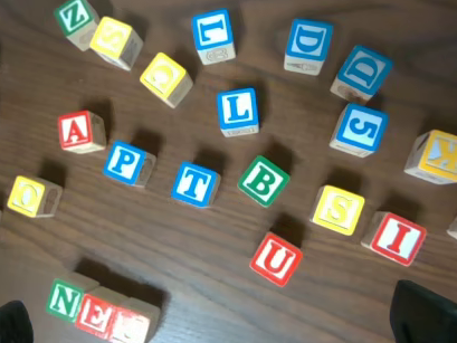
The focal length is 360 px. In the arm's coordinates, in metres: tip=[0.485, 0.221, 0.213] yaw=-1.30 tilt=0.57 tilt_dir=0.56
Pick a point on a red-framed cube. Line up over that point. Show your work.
Red-framed cube: at (277, 256)
Going straight down, the gripper lands at: (246, 259)
Error right in the image ≈ 0.025 m
Error up in the image ≈ 0.005 m
Image right, in the arm's axes = (cos(yaw), sin(yaw)) = (cos(-1.30), sin(-1.30)) = (0.267, -0.964)
Image up, in the arm's axes = (-sin(yaw), cos(yaw)) = (0.964, 0.267)
Move = error right * image right + error up * image up = 0.025 * (0.267, -0.964) + 0.005 * (0.964, 0.267) = (0.011, -0.023) m
New position = tip + move = (0.485, 0.221) + (0.011, -0.023) = (0.496, 0.198) m
Distance to move = sqrt(0.011^2 + (-0.023)^2) = 0.025 m
Lined up to begin with (within 0.02 m)? 0.025 >= 0.02, so no
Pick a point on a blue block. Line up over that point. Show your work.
Blue block: at (196, 181)
Going straight down, the gripper lands at: (246, 259)
Error right in the image ≈ -0.036 m
Error up in the image ≈ 0.063 m
Image right, in the arm's axes = (cos(yaw), sin(yaw)) = (cos(-1.30), sin(-1.30)) = (0.267, -0.964)
Image up, in the arm's axes = (-sin(yaw), cos(yaw)) = (0.964, 0.267)
Move = error right * image right + error up * image up = -0.036 * (0.267, -0.964) + 0.063 * (0.964, 0.267) = (0.051, 0.052) m
New position = tip + move = (0.485, 0.221) + (0.051, 0.052) = (0.536, 0.273) m
Distance to move = sqrt(0.051^2 + 0.052^2) = 0.073 m
Lined up to begin with (within 0.02 m)? 0.073 >= 0.02, so no
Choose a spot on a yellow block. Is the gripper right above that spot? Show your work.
Yellow block: at (338, 212)
Going straight down, the gripper lands at: (246, 259)
Error right in the image ≈ 0.070 m
Error up in the image ≈ 0.038 m
Image right, in the arm's axes = (cos(yaw), sin(yaw)) = (cos(-1.30), sin(-1.30)) = (0.267, -0.964)
Image up, in the arm's axes = (-sin(yaw), cos(yaw)) = (0.964, 0.267)
Move = error right * image right + error up * image up = 0.070 * (0.267, -0.964) + 0.038 * (0.964, 0.267) = (0.055, -0.057) m
New position = tip + move = (0.485, 0.221) + (0.055, -0.057) = (0.540, 0.164) m
Distance to move = sqrt(0.055^2 + (-0.057)^2) = 0.079 m
Lined up (within 0.02 m)? 0.079 >= 0.02, so no
